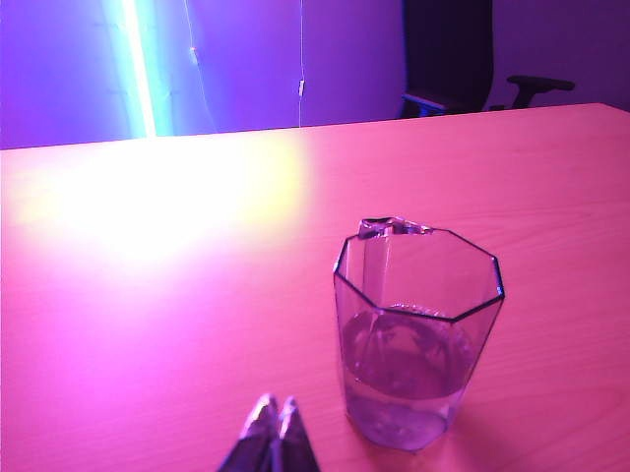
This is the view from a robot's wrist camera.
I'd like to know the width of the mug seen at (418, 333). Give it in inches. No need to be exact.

3 inches

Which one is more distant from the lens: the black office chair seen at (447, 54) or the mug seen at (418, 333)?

the black office chair

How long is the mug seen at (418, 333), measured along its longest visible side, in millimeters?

122 millimeters

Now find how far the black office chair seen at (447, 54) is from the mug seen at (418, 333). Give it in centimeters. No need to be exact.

167 centimeters

